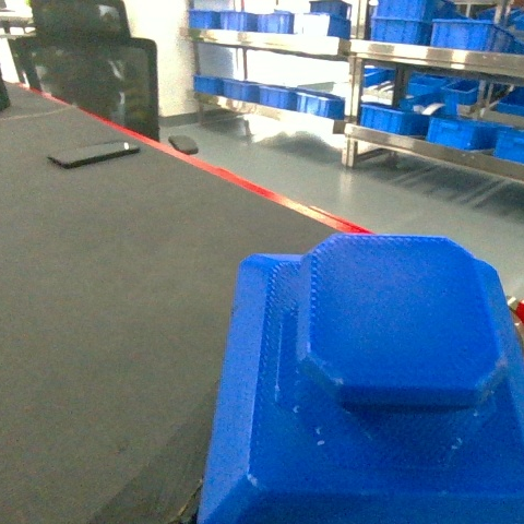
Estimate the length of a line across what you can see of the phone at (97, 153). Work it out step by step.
True size ≈ 17.5 cm
Edge pixels: (54, 162), (138, 145)
Apparent size = √((138 − 54)² + (162 − 145)²) = 86 px
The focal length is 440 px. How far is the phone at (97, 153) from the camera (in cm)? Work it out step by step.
Distance = focal length × true size / apparent size = 440 × 17.5 / 86 = 89.5 cm
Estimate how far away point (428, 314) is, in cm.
6.4
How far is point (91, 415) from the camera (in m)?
0.343
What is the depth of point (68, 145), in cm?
98.6
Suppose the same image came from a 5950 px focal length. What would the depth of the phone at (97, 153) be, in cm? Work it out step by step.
Distance = focal length × true size / apparent size = 5950 × 17.5 / 86 = 1210.8 cm
